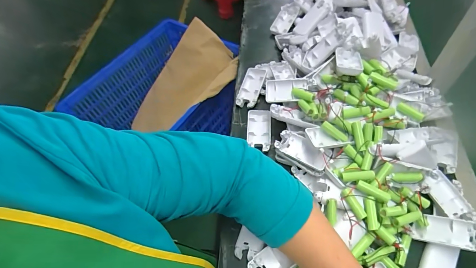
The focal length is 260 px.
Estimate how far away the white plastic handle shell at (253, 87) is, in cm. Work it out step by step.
Edge pixels: (257, 66), (241, 107)
Real size ≈ 9.3 cm
Apparent size = √((257 - 241)² + (107 - 66)²) = 44 px
Distance from the camera = focal length × real size / apparent size = 260 × 9.3 / 44 = 55.0 cm
